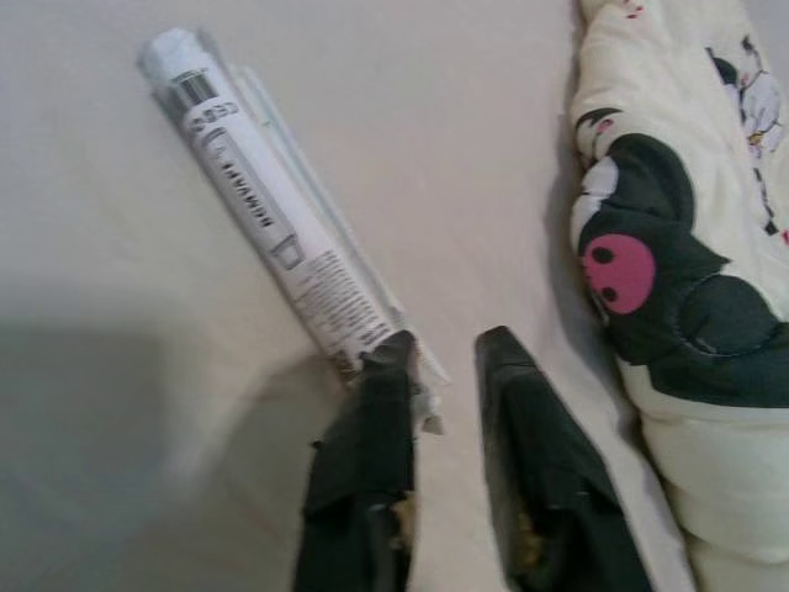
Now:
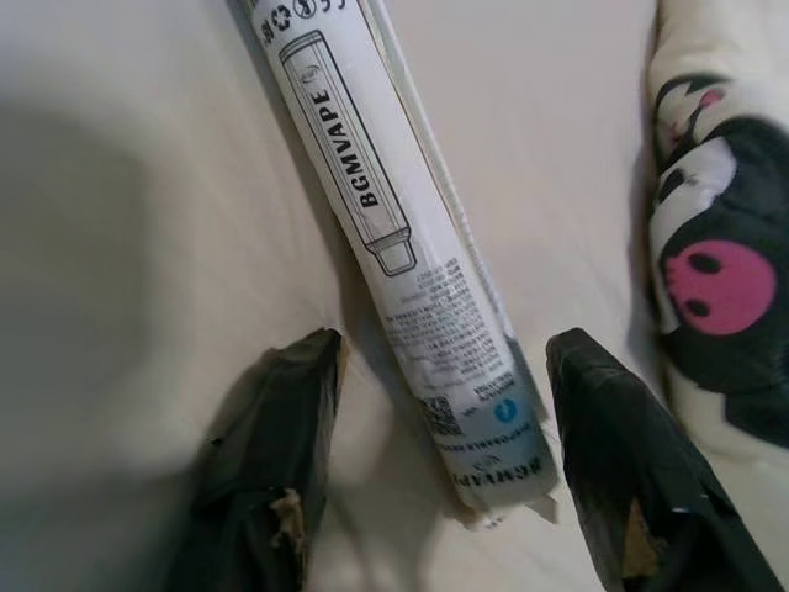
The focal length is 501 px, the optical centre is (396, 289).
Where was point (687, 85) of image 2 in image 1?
[590, 120]
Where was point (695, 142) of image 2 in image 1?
[596, 161]
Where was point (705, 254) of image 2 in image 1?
[601, 248]
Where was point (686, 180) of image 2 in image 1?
[583, 192]
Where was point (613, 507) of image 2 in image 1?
on the gripper
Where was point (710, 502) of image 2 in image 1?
on the gripper
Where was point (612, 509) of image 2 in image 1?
on the gripper
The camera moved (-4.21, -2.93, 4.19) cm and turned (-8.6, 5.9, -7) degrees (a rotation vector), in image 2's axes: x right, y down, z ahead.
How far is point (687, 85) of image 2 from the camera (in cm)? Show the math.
Same point in image 1: (590, 120)
Lens distortion: small
Without the rotation = (590, 120) rotated by (8.6, -5.9, 7) degrees = (566, 63)
Shift in x = 566 − 687 = -121 px
Pixels from centre = 566 − 396 = 170 px
Depth = (focal length × move right − pixels from centre × move ahead) ÷ shift = (501 × (-4.21) − 170 × 4.19) ÷ (-121) = (-2109.21 − 712.3) ÷ (-121) = -2821.51 ÷ (-121) = 23.3 cm
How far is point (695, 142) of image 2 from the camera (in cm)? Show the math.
Same point in image 1: (596, 161)
Lens distortion: small
Without the rotation = (596, 161) rotated by (8.6, -5.9, 7) degrees = (565, 107)
Shift in x = 565 − 695 = -130 px
Pixels from centre = 565 − 396 = 169 px
Depth = (focal length × move right − pixels from centre × move ahead) ÷ shift = (501 × (-4.21) − 169 × 4.19) ÷ (-130) = (-2109.21 − 708.11) ÷ (-130) = -2817.32 ÷ (-130) = 21.7 cm
